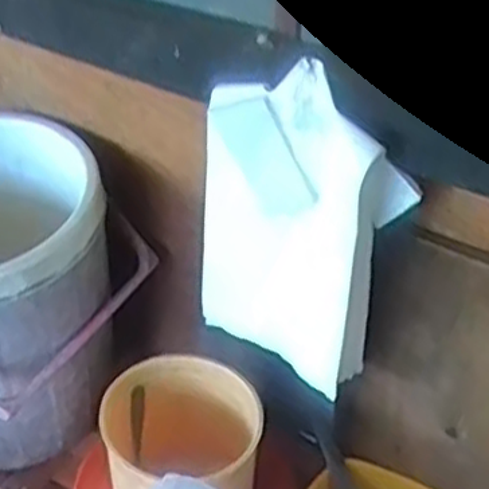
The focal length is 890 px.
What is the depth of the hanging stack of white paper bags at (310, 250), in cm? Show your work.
Opposite edges: (314, 57), (316, 390)
Actual span ≈ 26.3 cm
Span in the image = √((316 − 314)² + (390 − 57)²) = 333 px
Depth = focal length × actual span / span in the image = 890 × 26.3 / 333 = 70.3 cm
